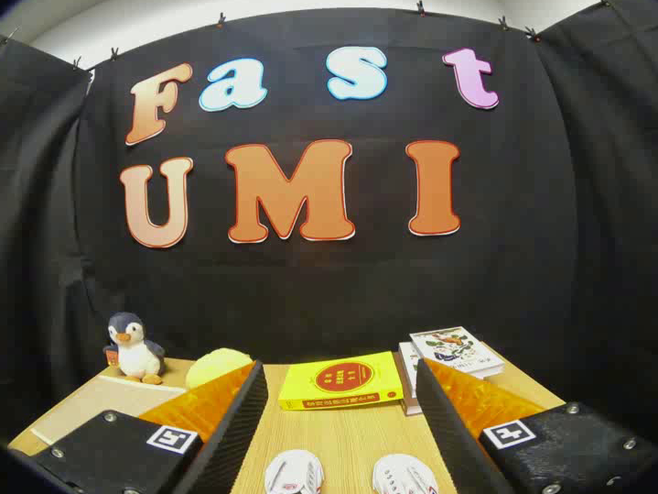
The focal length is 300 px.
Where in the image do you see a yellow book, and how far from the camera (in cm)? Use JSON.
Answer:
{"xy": [339, 381], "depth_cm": 58.8}

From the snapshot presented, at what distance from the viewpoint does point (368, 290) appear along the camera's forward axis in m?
0.83

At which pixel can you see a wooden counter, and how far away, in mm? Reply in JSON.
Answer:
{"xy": [343, 441], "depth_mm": 445}

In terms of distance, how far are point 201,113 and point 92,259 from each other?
28.43 inches

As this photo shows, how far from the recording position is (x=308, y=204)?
0.81m

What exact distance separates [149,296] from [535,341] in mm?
1325

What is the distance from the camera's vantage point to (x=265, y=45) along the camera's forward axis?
77.6 centimetres

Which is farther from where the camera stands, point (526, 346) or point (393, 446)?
point (526, 346)

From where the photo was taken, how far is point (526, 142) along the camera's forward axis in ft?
2.54

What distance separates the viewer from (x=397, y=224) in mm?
819

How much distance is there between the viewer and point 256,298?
2.782 ft

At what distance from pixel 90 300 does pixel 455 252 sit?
1.28 m

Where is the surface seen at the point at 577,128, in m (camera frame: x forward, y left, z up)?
(0.695, -0.861, 0.470)

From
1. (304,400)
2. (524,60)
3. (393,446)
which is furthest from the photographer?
(524,60)

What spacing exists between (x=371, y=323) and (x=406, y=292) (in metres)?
0.14

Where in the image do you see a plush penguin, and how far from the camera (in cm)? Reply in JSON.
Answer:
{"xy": [135, 347], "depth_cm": 60.2}

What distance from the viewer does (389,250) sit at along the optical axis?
2.710 feet

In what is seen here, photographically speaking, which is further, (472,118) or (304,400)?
(472,118)

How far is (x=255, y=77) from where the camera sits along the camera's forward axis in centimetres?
78.6

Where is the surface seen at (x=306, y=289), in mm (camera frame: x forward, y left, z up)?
(839, 65, -137)

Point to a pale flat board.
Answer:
[96, 399]
